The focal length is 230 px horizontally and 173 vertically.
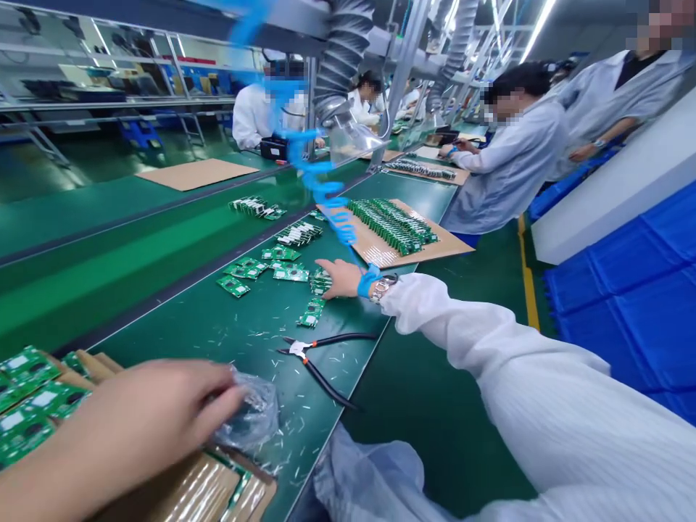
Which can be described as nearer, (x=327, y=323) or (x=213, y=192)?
(x=327, y=323)

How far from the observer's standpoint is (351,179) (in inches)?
52.50

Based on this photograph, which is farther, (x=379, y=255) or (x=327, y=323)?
(x=379, y=255)

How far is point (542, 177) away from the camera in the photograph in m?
1.597

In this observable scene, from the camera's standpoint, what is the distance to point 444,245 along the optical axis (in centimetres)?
63.0

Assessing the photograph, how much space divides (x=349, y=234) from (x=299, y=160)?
0.798m

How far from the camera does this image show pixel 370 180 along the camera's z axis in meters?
1.453

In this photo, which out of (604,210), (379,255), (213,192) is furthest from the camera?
(604,210)

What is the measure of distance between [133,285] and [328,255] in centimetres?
40.2

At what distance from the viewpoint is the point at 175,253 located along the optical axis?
46.1 cm

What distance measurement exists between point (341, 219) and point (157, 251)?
1.541 feet

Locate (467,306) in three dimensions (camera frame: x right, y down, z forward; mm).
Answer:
(142, 72, 296)

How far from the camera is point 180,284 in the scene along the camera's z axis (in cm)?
40.1

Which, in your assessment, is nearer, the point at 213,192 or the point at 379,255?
the point at 379,255

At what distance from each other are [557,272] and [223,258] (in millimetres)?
2421

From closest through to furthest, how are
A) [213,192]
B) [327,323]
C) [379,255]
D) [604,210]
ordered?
[327,323]
[379,255]
[213,192]
[604,210]

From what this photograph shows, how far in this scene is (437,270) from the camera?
1641 mm

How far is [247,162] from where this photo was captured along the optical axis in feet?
3.634

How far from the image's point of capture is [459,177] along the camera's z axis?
1.145 meters

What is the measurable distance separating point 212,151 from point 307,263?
209.50 inches

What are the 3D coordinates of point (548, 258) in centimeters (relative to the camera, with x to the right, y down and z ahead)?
(156.6, -3.0, 203.2)

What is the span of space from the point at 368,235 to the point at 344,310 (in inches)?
11.27

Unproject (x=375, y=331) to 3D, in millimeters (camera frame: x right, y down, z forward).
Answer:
(45, 159, 399)
